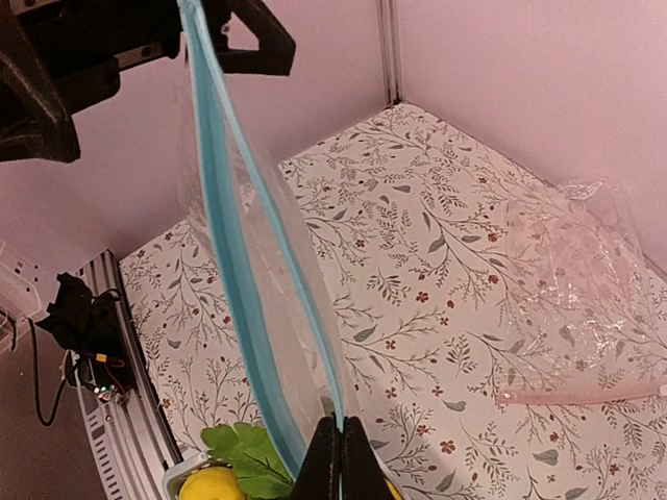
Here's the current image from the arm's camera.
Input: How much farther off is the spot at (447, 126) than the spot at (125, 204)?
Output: by 9.2 cm
